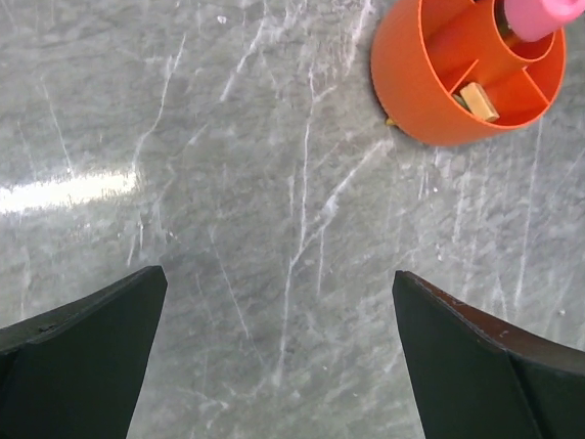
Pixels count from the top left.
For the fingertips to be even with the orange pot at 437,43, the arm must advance 0.256 m.
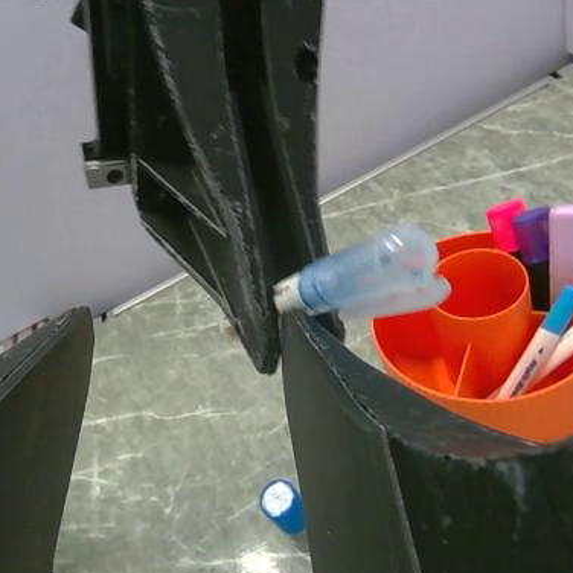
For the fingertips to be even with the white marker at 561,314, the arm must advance 0.124 m.
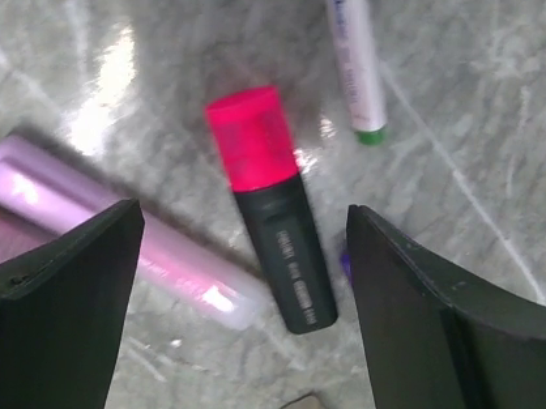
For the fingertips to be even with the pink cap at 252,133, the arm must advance 0.036 m.
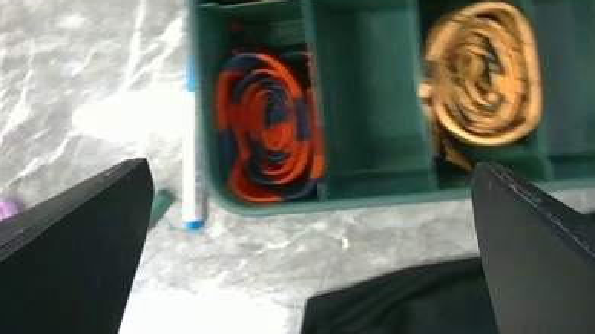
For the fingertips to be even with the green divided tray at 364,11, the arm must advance 0.215 m.
